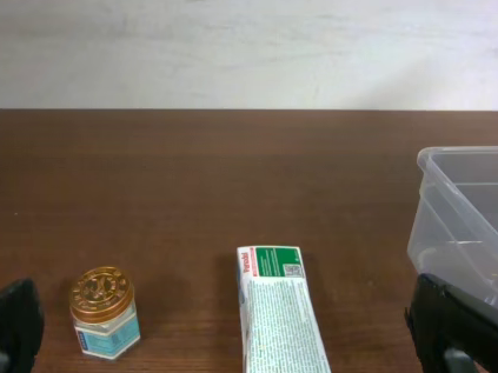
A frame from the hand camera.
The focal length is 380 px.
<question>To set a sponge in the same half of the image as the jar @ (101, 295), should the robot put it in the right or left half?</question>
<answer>left</answer>
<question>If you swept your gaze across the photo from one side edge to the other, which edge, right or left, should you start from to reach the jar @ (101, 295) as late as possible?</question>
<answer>right</answer>
